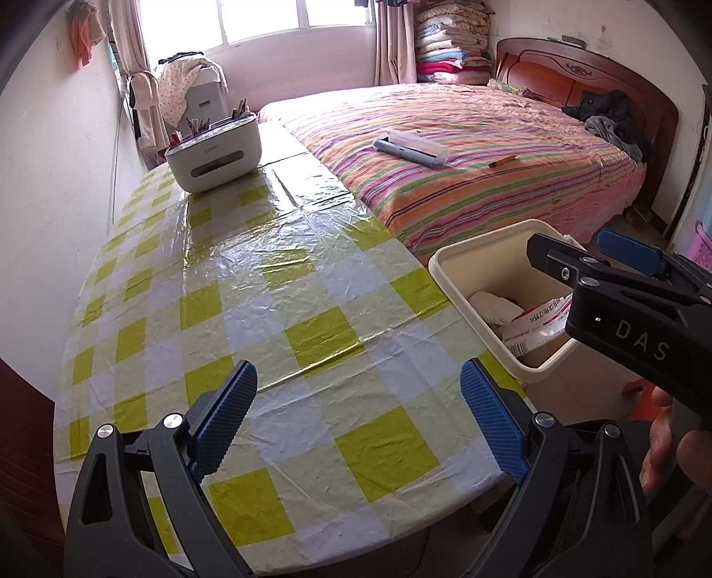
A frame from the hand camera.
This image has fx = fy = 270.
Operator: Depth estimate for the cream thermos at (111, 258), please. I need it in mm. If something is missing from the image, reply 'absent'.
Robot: absent
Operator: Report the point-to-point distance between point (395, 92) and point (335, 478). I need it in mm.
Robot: 1464 mm
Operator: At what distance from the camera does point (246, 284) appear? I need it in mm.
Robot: 294 mm
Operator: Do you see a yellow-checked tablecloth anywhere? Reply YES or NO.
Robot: YES
